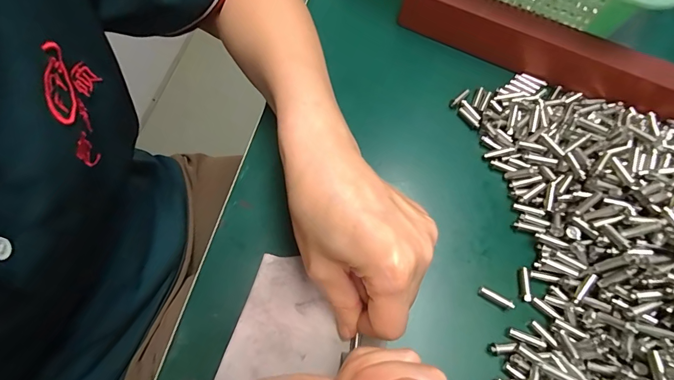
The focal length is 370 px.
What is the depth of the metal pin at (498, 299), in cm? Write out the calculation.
Edges: (478, 288), (514, 308)
Real size ~ 2.5 cm
Size in pixels = sqrt((514 - 478)**2 + (308 - 288)**2) = 41 px
Distance = focal length * real size / size in pixels = 370 * 2.5 / 41 = 22.6 cm
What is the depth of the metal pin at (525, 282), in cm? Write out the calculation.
Edges: (523, 267), (527, 302)
Real size ~ 2.2 cm
Size in pixels = sqrt((527 - 523)**2 + (302 - 267)**2) = 35 px
Distance = focal length * real size / size in pixels = 370 * 2.2 / 35 = 23.3 cm
